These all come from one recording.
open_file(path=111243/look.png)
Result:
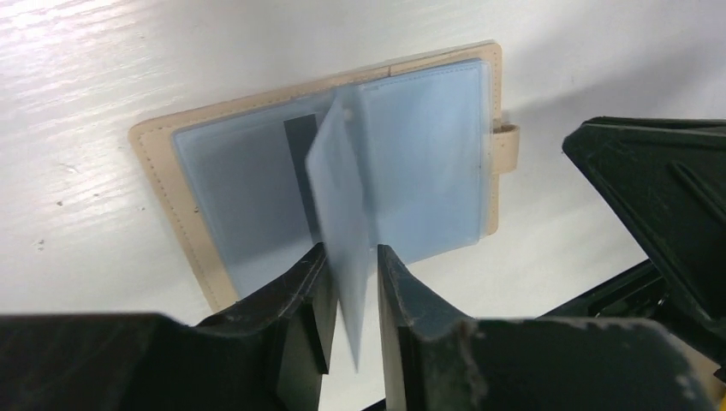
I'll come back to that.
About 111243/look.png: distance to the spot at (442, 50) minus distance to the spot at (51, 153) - 3.7 centimetres
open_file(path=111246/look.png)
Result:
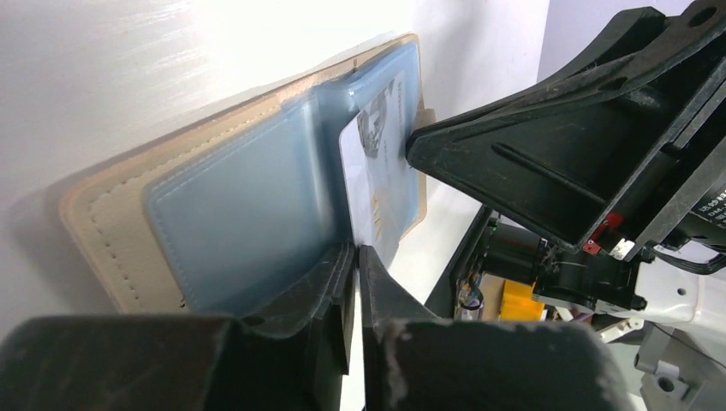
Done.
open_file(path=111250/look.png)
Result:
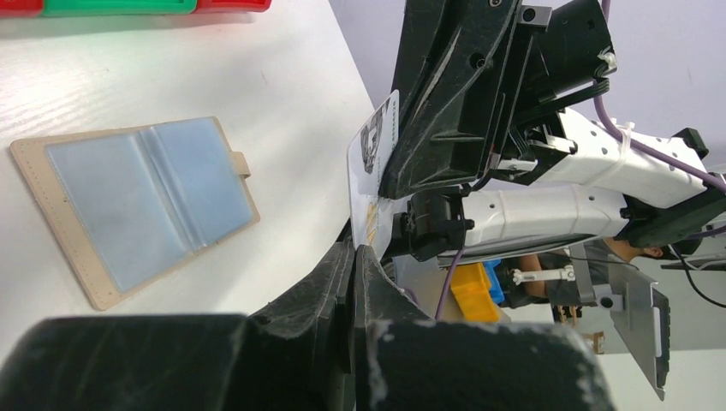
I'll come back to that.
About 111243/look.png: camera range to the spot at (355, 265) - 15.5 centimetres
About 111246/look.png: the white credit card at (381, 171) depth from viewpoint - 15.2 centimetres
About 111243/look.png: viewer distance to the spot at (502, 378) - 3.0 centimetres
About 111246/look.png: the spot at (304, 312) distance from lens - 7.8 centimetres
